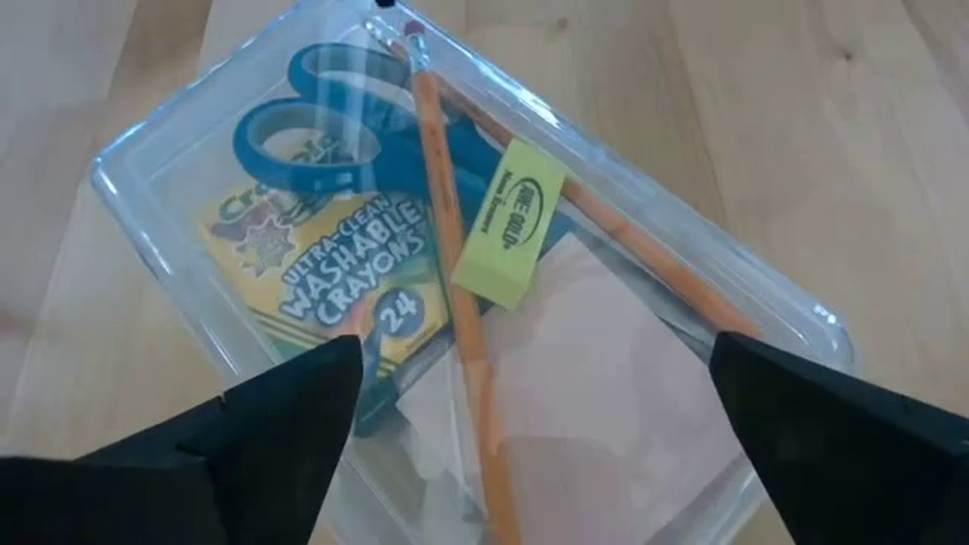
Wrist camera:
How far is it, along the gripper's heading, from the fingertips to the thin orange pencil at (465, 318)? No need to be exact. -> 4 cm
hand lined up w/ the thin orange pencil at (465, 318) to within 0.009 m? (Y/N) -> N
